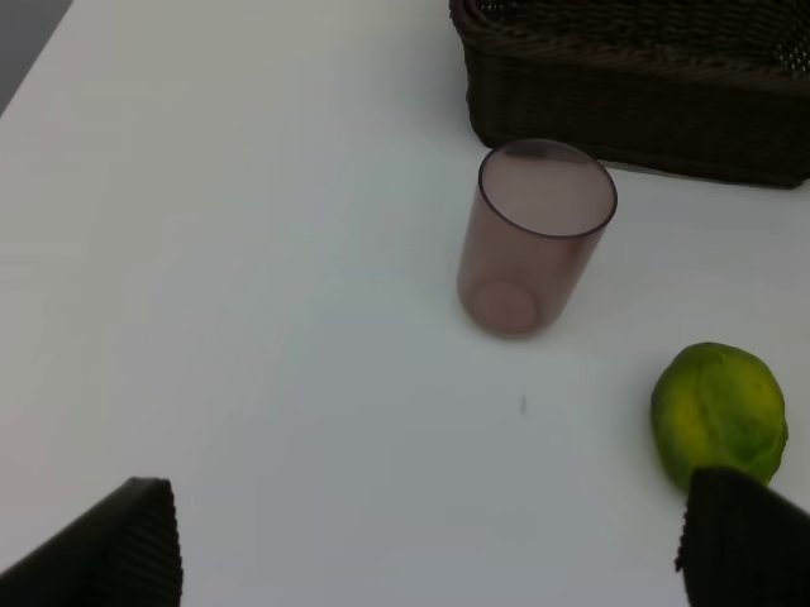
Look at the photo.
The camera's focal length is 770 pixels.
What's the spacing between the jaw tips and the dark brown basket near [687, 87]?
40.4 cm

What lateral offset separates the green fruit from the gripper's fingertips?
right by 14.1 cm

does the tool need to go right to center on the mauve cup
yes

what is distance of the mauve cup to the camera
40.6 cm

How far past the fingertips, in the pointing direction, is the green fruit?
21.4 cm

